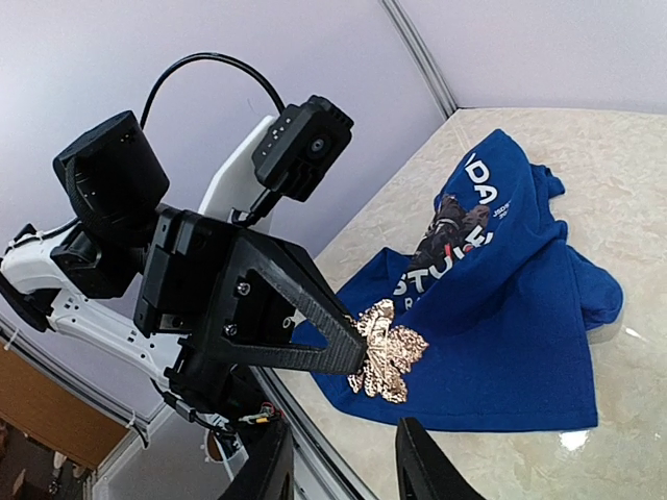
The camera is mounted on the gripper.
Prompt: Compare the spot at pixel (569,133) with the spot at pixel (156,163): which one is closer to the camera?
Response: the spot at pixel (156,163)

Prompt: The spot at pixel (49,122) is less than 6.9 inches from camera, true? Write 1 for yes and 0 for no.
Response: 0

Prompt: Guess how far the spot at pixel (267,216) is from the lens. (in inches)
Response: around 7.7 inches

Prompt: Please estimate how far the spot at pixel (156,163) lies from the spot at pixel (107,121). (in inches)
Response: around 2.0 inches

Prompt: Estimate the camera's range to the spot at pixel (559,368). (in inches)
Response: around 11.1 inches

